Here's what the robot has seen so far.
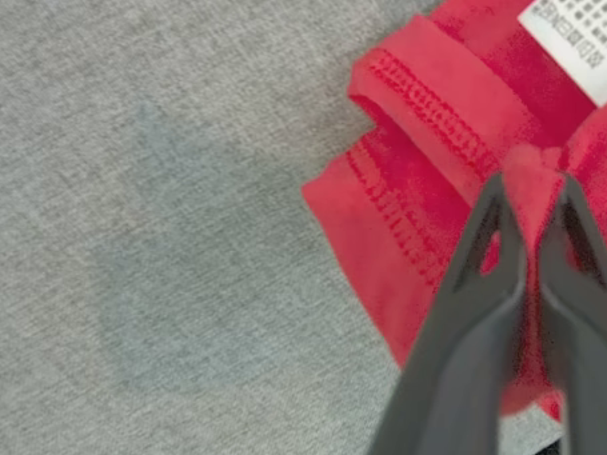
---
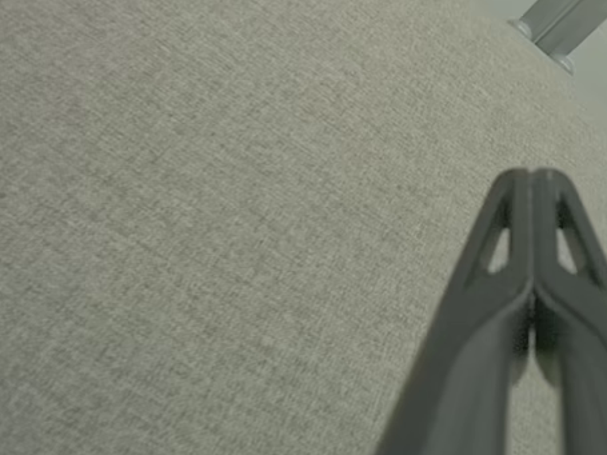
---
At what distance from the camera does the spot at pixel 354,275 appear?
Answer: 228 millimeters
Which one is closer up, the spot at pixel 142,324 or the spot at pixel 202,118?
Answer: the spot at pixel 142,324
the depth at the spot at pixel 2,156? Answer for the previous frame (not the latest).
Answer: 172 millimeters
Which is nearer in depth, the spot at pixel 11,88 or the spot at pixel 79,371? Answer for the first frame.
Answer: the spot at pixel 11,88
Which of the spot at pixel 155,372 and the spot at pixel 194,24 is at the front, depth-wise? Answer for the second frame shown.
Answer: the spot at pixel 155,372
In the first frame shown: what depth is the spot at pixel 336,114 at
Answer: 164 millimeters
